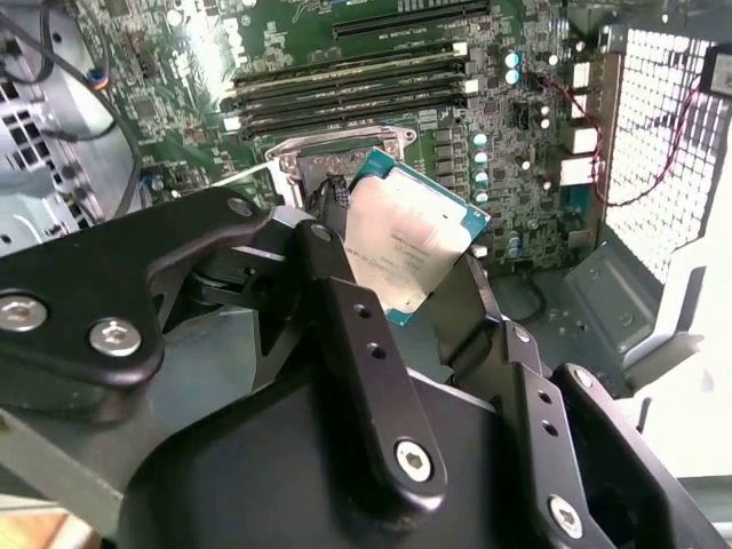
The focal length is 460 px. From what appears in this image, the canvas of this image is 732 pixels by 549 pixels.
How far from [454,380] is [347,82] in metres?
0.217

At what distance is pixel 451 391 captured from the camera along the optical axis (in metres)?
0.090

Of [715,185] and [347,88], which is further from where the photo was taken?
[347,88]

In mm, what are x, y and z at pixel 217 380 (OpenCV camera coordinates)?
(-100, 75, 308)

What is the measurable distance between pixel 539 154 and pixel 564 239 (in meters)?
0.063

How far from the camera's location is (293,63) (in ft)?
0.910

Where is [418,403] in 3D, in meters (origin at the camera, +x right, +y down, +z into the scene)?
(0.009, 0.021, 0.072)

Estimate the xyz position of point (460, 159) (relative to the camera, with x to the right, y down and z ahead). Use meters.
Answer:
(0.065, -0.075, 0.306)

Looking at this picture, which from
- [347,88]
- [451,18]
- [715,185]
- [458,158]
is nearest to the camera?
[715,185]

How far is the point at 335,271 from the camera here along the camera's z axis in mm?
99

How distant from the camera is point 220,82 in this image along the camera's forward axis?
0.285m

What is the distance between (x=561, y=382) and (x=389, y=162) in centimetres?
7.7

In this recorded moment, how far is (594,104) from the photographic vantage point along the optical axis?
26.8cm

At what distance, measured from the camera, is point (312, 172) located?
0.312 metres

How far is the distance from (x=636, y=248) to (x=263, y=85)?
24.0 cm

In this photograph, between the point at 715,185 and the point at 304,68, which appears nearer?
the point at 715,185

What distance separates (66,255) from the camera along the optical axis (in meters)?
0.070

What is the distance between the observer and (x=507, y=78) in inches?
10.64

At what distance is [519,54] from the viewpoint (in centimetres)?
27.0

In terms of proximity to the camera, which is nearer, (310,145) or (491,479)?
(491,479)

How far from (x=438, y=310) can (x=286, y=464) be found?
0.098 m

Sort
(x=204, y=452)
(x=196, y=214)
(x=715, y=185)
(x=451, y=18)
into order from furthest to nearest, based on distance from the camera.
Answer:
(x=451, y=18) → (x=715, y=185) → (x=196, y=214) → (x=204, y=452)

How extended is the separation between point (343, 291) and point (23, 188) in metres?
0.251
